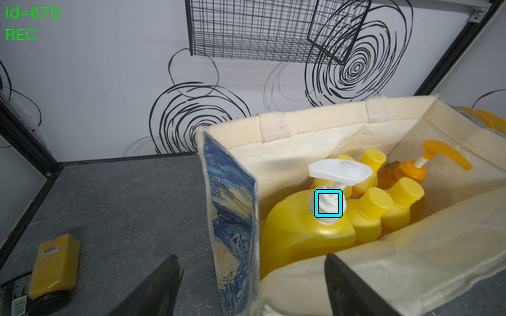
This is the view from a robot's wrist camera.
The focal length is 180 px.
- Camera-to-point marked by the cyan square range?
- Around 177 millimetres
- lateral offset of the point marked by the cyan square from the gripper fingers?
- Right by 77 millimetres
